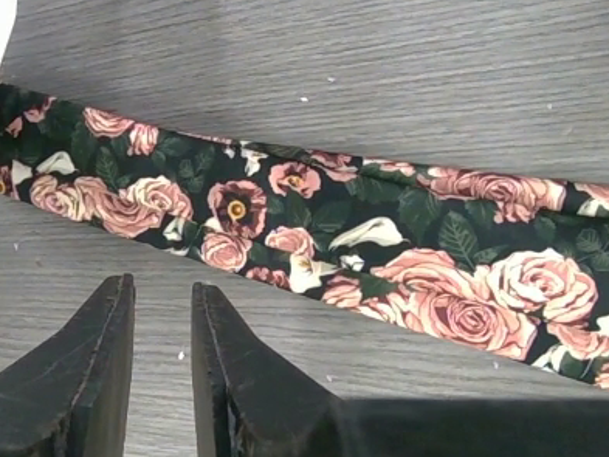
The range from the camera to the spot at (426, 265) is 0.23 m.
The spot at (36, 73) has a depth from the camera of 0.28 m.
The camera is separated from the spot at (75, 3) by 0.27 m.
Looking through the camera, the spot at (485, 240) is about 0.22 m away.
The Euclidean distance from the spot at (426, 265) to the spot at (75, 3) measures 0.18 m.
